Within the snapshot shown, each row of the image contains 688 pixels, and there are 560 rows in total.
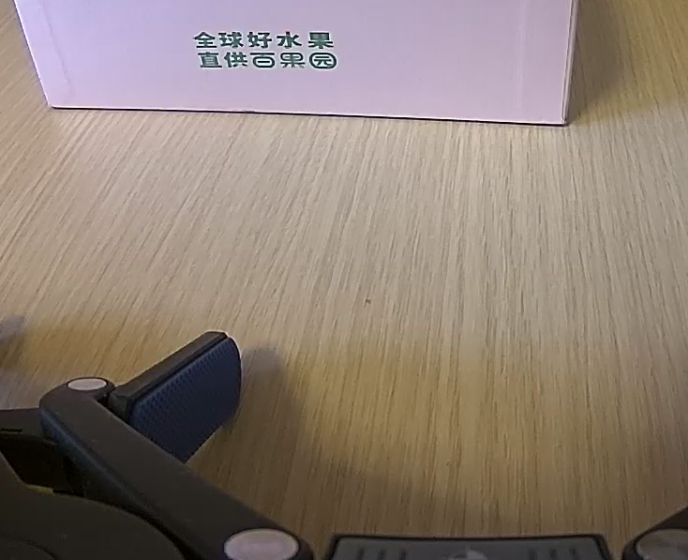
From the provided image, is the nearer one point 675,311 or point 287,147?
point 675,311

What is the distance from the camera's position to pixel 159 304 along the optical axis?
0.186m

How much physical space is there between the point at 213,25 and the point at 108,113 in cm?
6.5

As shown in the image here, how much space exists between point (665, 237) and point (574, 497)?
0.277ft

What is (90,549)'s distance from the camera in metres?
0.058

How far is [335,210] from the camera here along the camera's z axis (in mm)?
204

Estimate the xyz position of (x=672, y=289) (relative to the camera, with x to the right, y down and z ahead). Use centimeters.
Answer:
(8.4, 0.4, 16.8)

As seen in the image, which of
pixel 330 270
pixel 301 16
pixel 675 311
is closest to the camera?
pixel 675 311

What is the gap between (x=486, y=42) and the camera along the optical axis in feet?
0.663

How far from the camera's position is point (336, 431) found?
0.154 metres

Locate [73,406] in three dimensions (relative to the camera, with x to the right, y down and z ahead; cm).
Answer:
(-3.5, 1.7, 8.6)

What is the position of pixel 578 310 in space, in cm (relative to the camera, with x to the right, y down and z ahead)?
(5.8, 0.9, 16.9)

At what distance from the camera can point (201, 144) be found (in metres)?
0.234

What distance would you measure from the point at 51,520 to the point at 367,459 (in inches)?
3.72

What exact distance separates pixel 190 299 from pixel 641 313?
0.117 m

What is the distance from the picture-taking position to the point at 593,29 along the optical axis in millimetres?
266

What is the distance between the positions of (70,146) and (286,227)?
101 millimetres

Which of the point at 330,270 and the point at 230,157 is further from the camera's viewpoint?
the point at 230,157

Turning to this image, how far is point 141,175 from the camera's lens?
22.6 cm

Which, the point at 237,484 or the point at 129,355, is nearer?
the point at 237,484

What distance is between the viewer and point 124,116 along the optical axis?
252 millimetres

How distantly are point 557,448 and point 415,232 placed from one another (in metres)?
0.076

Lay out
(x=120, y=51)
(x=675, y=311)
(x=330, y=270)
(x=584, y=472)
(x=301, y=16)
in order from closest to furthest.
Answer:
(x=584, y=472), (x=675, y=311), (x=330, y=270), (x=301, y=16), (x=120, y=51)
